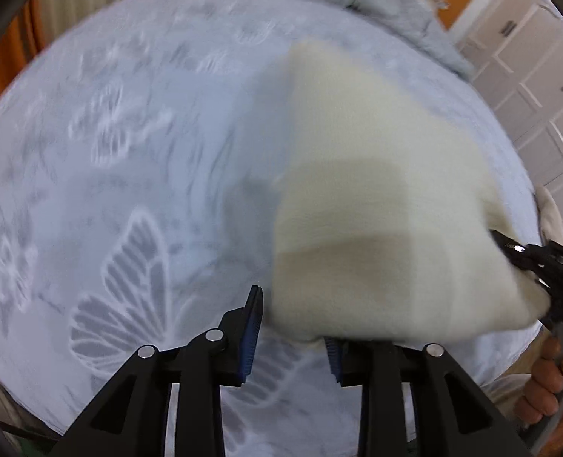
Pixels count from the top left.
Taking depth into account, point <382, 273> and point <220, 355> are 6.4 centimetres apart.
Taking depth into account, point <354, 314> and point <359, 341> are 1.2 centimetres apart.
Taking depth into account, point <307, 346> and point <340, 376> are 6.3 centimetres apart.
